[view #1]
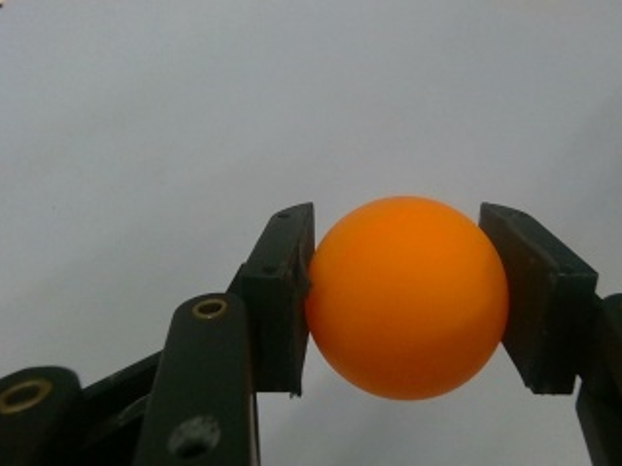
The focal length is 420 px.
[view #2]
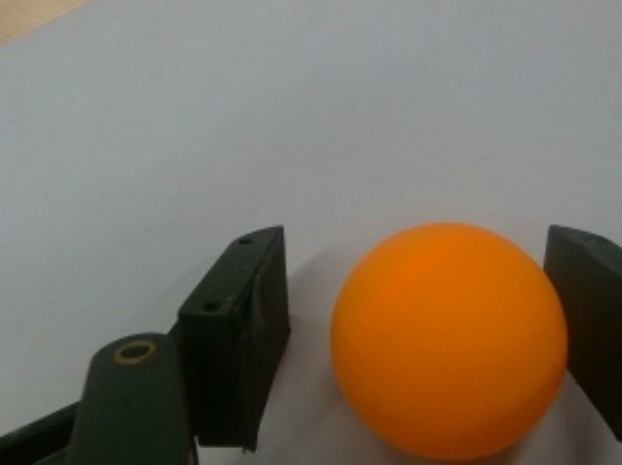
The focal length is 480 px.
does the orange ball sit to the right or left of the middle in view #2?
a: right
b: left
a

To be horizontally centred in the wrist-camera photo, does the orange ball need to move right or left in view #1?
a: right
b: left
b

